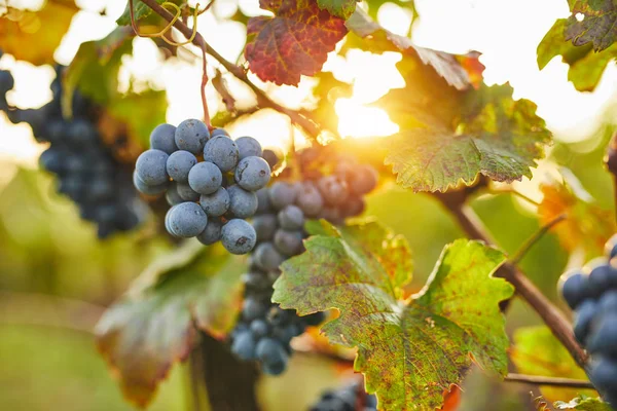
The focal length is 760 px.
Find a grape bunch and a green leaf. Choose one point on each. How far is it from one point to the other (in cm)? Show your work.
Grape bunch: pixel (286, 244), depth ≈ 37.0 cm
Green leaf: pixel (466, 140), depth ≈ 35.6 cm
Difference across the image ≈ 9.8 cm
Depth difference = 37.0 − 35.6 = 1.4 cm
Total distance = √(difference across the image² + depth difference²) = √(9.8² + 1.4²) = 9.9 cm
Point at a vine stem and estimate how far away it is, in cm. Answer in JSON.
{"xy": [520, 283], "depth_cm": 39.6}
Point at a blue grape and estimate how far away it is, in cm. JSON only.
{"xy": [187, 220], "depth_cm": 31.1}
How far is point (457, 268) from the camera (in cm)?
36.3
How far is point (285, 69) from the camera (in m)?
0.350
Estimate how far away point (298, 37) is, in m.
0.348
